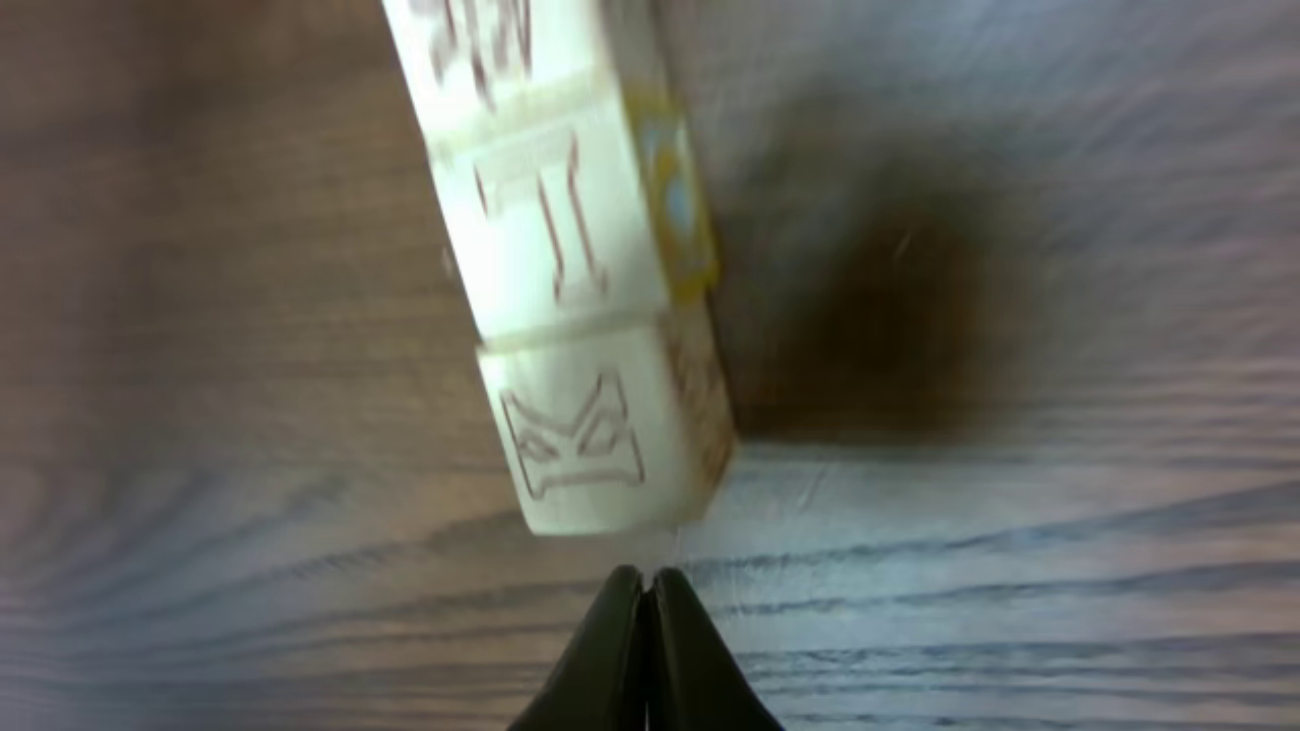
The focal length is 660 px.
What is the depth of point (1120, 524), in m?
0.104
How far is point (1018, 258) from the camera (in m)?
0.099
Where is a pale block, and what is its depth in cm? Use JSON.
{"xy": [502, 57], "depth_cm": 8.5}
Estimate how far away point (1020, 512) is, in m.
0.108
